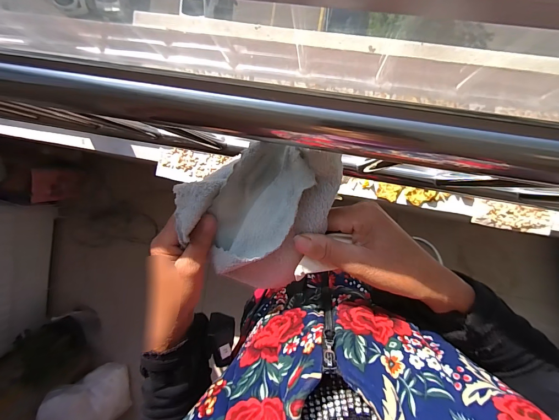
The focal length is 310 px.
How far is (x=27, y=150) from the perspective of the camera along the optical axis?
1153 mm

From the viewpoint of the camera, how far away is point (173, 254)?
30.4 cm

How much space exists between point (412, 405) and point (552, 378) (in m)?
0.18

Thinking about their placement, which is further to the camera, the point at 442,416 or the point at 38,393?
the point at 38,393

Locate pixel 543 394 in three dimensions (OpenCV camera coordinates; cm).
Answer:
(22.3, 15.6, 26.4)

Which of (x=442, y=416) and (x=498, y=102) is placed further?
(x=498, y=102)

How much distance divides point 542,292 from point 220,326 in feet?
4.50

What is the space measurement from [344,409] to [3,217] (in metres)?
1.40

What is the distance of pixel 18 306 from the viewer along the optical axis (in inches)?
50.16

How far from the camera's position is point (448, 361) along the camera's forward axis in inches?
9.45

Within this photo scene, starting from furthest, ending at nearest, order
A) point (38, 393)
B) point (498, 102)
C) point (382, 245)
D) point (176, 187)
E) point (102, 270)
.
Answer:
1. point (102, 270)
2. point (38, 393)
3. point (498, 102)
4. point (176, 187)
5. point (382, 245)

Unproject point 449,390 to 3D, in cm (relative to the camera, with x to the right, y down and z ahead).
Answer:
(11.6, 12.2, 21.2)

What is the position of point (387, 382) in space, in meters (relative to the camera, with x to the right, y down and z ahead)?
(0.075, 0.120, 0.217)

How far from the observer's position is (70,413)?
1.22 meters

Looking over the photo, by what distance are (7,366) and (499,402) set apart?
169.4 centimetres

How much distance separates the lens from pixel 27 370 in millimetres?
1207

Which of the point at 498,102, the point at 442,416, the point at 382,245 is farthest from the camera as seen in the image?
the point at 498,102

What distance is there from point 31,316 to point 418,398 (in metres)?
1.66

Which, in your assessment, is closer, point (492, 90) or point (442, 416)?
point (442, 416)

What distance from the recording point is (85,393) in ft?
4.14

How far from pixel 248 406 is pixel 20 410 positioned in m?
1.41

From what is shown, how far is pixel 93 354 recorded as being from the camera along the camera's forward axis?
1.51 metres

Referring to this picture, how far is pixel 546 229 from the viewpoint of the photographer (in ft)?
2.11
